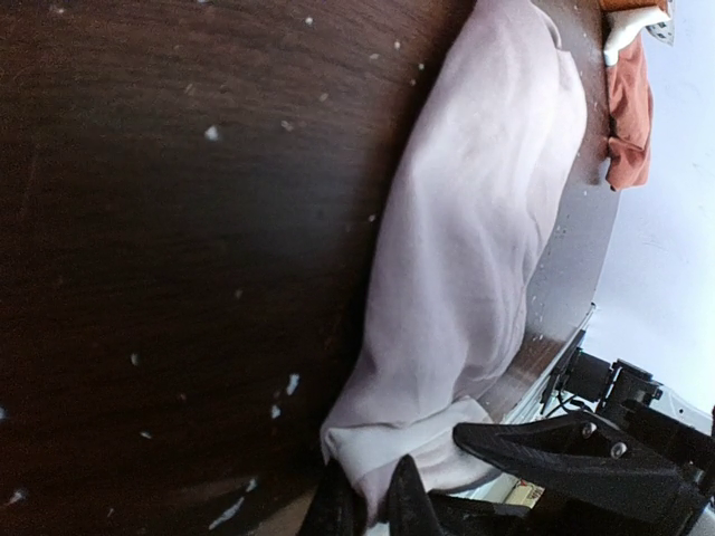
* **the surface at (x=278, y=519) / the surface at (x=230, y=405) distance:** 4.9 centimetres.
* **the surface at (x=244, y=226)–the surface at (x=315, y=267) distance:** 1.8 centimetres.
* **the surface at (x=419, y=381)–the surface at (x=456, y=40) distance:** 8.5 centimetres.
* **the surface at (x=315, y=267) distance from lens:** 7.0 centimetres.
* **the surface at (x=419, y=381) camera distance:** 9.1 centimetres.
